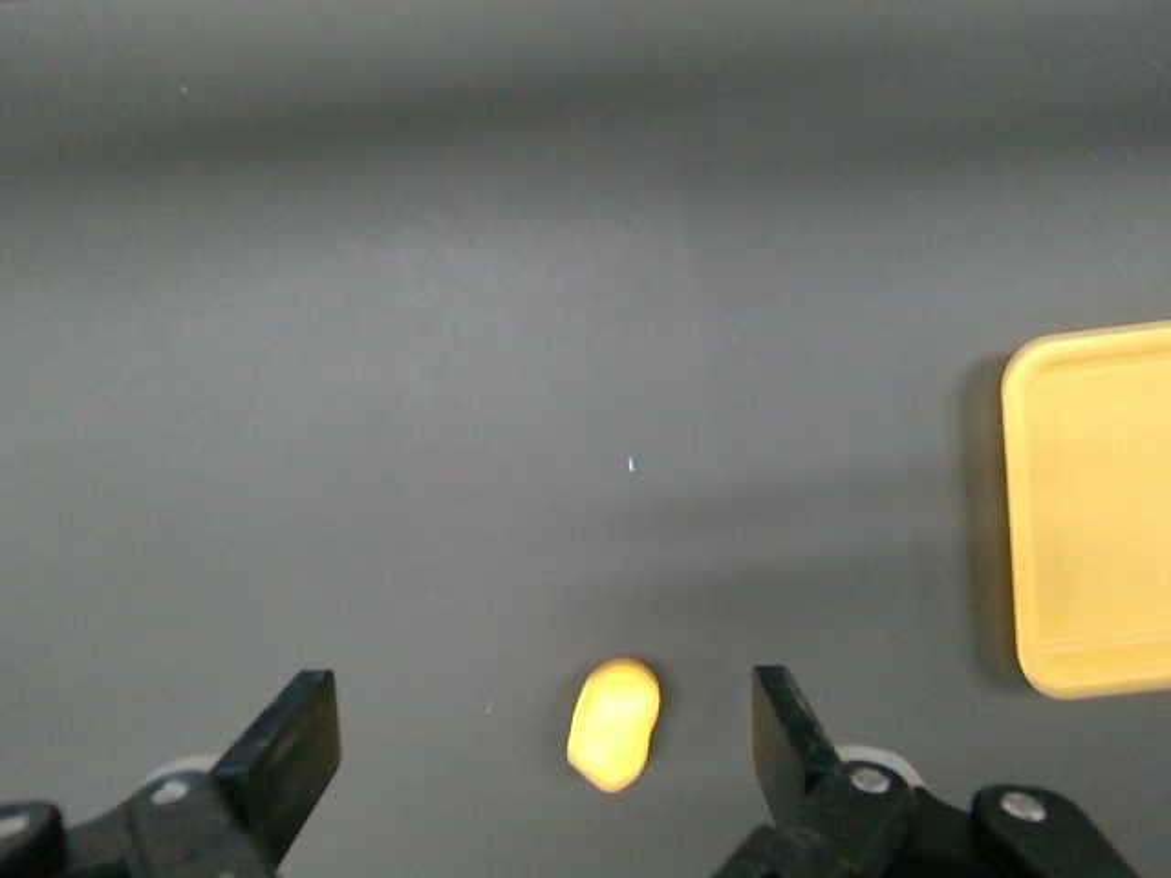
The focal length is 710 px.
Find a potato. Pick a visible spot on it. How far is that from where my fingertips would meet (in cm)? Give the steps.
Where the fingertips would meet: at (546, 714), depth ≈ 16.4 cm
Potato: at (613, 727), depth ≈ 50.7 cm
Ahead = object depth - fingertip depth = 50.7 - 16.4 = 34.3 cm
Right of the fingertips ≈ 2.7 cm
Down from the fingertips ≈ 13.9 cm
Straight-line distance = sqrt(ahead^2 + right^2 + down^2) = sqrt(34.3^2 + 2.7^2 + 13.9^2) = 37.1 cm
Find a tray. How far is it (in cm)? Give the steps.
Location: (1080, 668)
Opposite edges: (1085, 333), (1085, 697)
Span in the image = 697 - 333 = 364 px
Physical span ≈ 27.2 cm
Depth = focal length * physical span / span in the image = 710 * 27.2 / 364 = 53.1 cm
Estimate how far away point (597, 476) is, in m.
0.533
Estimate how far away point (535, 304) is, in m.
0.519
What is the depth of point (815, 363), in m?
0.523
